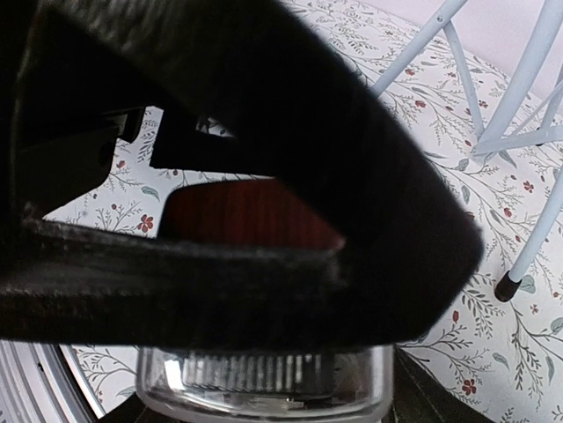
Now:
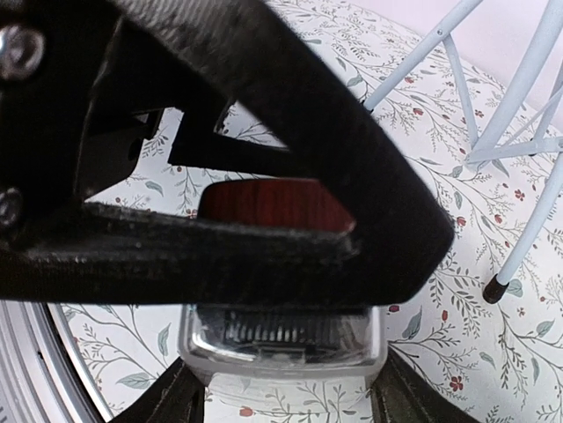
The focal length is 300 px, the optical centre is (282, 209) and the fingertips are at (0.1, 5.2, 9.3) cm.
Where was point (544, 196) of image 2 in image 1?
[557, 188]
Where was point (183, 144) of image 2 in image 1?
[164, 145]
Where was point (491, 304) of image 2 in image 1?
[503, 302]
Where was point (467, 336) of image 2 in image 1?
[479, 336]
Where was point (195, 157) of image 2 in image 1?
[178, 158]
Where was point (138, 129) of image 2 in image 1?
[107, 130]
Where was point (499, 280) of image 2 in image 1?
[511, 277]
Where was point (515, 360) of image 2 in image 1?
[530, 360]
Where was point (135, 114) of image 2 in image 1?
[107, 115]
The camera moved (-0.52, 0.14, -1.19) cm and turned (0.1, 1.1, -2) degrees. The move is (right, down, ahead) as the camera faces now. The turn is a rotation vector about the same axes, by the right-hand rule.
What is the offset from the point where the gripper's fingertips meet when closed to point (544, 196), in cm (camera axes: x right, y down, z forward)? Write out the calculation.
Match in image 1: (557, 188)
Lens distortion: too large to triangulate
Estimated depth: about 16.2 cm
Right of the camera: about 19.3 cm
Down from the camera: about -0.9 cm
Offset = (right, down, depth) - fingertips = (19.3, -0.9, 16.2) - (0.1, 5.2, 9.3) = (19.2, -6.1, 6.9) cm
Between the fingers? no
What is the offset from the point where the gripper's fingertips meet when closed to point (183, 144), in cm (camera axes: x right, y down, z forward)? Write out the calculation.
Match in image 1: (164, 145)
Lens distortion: too large to triangulate
Estimated depth: about 11.8 cm
Right of the camera: about -4.1 cm
Down from the camera: about -2.7 cm
Offset = (right, down, depth) - fingertips = (-4.1, -2.7, 11.8) - (0.1, 5.2, 9.3) = (-4.2, -7.9, 2.5) cm
Between the fingers? no
